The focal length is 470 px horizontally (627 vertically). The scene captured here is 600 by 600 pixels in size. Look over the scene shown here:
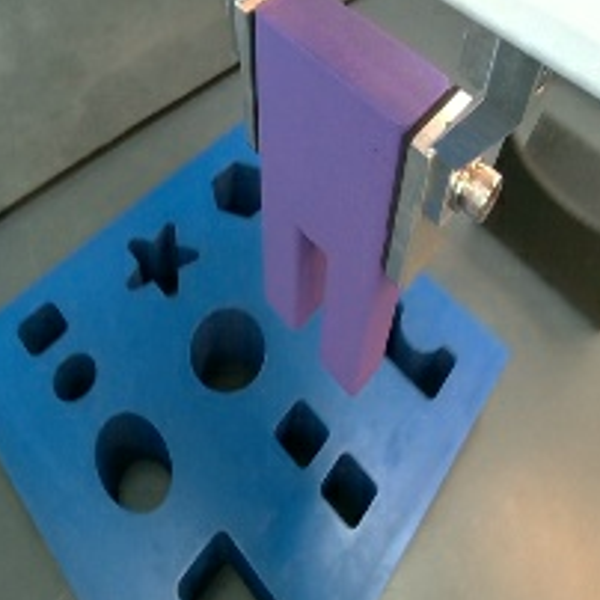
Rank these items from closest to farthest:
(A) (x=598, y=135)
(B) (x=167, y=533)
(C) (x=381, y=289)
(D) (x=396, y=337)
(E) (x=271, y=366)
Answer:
(C) (x=381, y=289), (B) (x=167, y=533), (E) (x=271, y=366), (D) (x=396, y=337), (A) (x=598, y=135)

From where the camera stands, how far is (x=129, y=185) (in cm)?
38.7

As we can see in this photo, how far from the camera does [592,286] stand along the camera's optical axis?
0.35 meters

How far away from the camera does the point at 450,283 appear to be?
36.7cm

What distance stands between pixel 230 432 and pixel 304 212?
125 mm

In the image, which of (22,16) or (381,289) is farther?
(22,16)

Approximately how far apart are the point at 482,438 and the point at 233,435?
0.17 metres

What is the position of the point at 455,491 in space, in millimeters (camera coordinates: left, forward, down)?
(-98, 293, 90)

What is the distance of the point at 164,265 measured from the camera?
0.32 metres

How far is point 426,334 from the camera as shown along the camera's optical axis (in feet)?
0.93

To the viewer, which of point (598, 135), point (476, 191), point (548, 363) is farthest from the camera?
point (598, 135)

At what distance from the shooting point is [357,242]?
13.9 centimetres

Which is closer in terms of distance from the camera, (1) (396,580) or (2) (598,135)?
(1) (396,580)

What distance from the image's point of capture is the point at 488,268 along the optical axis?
377 mm

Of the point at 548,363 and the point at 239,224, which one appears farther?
the point at 548,363

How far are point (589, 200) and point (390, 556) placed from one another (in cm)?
32.0

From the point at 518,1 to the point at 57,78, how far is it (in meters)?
0.40

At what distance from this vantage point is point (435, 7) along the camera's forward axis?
0.56 meters

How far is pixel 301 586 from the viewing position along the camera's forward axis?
0.22 metres

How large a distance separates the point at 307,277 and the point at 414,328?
0.400ft

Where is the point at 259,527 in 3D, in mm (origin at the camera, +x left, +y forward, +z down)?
(19, 227, 82)

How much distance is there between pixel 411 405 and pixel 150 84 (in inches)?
12.37

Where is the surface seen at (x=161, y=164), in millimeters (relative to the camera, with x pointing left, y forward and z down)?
(119, 400, -88)
